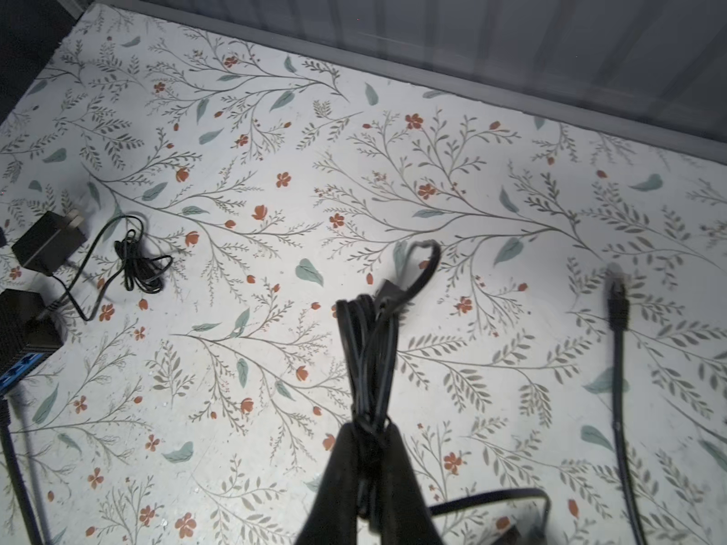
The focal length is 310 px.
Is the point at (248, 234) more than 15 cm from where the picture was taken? Yes.
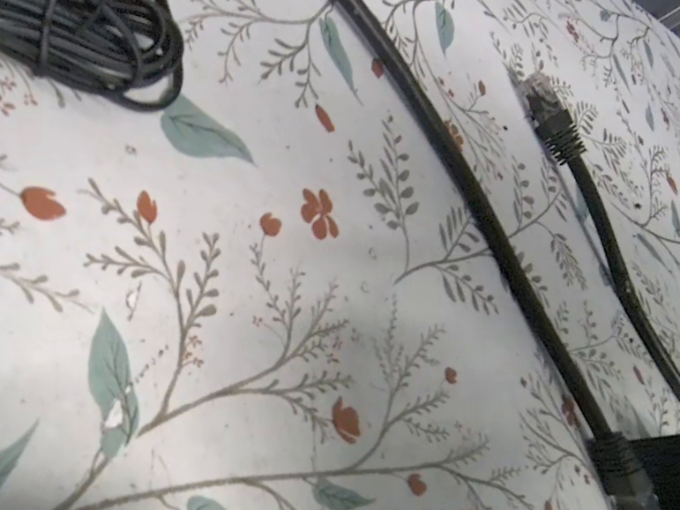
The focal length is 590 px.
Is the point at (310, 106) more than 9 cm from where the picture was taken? Yes.
